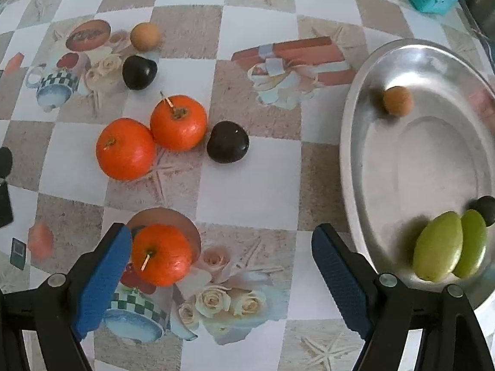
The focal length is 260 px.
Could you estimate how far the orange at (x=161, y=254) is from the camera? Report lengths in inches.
It's roughly 5.4 inches from the lens.
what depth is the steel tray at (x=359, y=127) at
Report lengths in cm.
I'd estimate 16.9 centimetres.
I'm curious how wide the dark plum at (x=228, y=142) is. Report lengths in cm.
Close to 2.6 centimetres.
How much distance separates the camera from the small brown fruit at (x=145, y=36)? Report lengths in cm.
I'd estimate 19.1 centimetres.
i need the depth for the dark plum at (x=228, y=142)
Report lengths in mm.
Its depth is about 163 millimetres.
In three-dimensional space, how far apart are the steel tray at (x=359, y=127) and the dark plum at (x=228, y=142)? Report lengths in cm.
Best guess: 9.5 centimetres.
